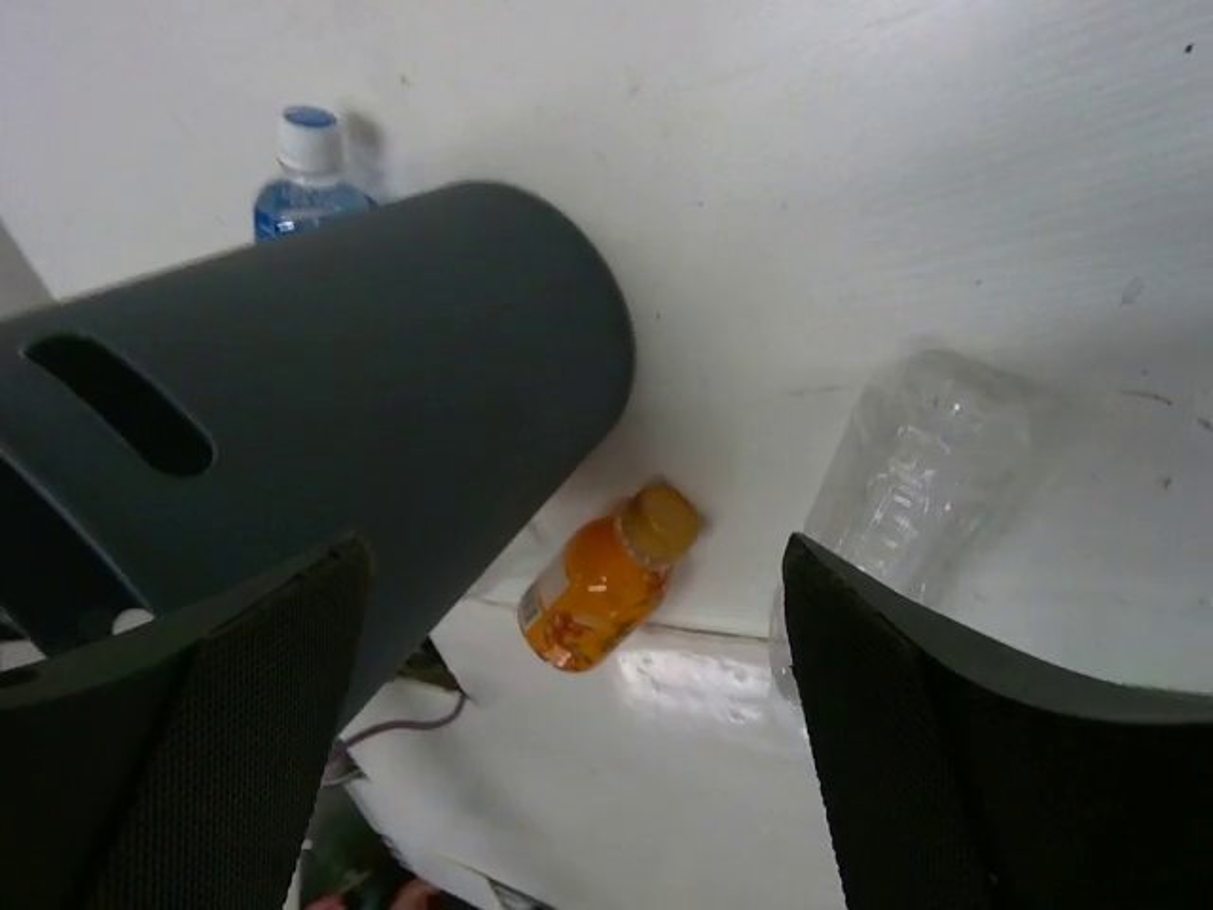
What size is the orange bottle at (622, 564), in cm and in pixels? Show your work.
Actual span ≈ 12.5 cm
Edge pixels: (535, 651), (686, 501)
Apparent span = √((686 - 535)² + (651 - 501)²) = 213 px
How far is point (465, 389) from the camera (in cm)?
26.7
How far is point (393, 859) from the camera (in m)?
1.186
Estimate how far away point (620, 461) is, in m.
0.420
